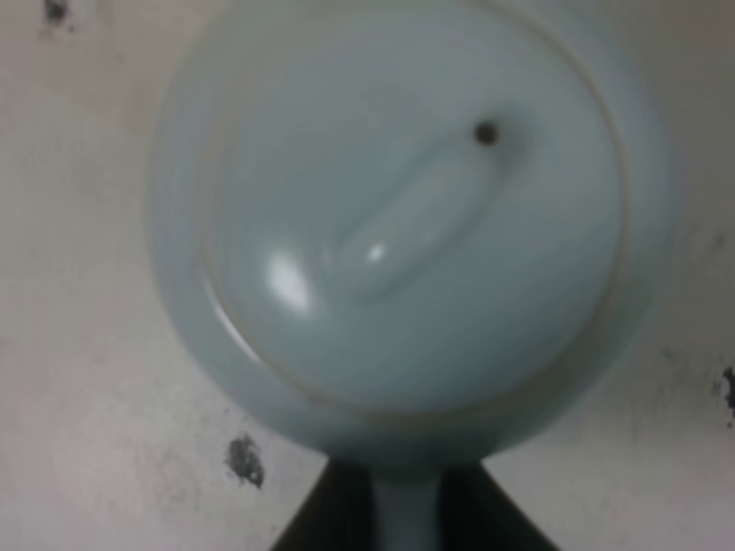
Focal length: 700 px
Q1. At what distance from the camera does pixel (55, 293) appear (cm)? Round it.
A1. 17 cm.

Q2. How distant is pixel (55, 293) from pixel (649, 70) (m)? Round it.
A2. 0.14 m.

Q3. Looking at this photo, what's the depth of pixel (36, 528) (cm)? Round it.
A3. 18 cm.

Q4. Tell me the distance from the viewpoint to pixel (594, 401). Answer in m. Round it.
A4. 0.16 m.

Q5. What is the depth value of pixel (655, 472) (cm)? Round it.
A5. 16 cm.

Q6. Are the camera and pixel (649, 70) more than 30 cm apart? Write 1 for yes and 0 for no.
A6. 0

